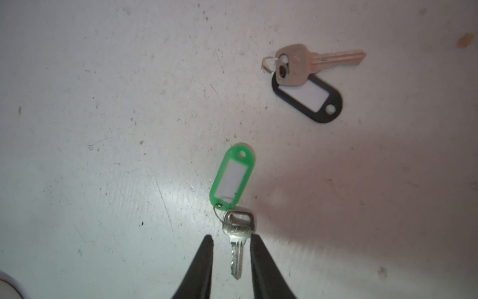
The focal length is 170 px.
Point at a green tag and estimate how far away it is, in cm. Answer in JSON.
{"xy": [236, 166], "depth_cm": 12.5}
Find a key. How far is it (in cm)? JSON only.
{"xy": [304, 62], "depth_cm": 10.8}
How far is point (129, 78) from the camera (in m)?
0.14
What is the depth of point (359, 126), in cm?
10.6
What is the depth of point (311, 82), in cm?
11.0
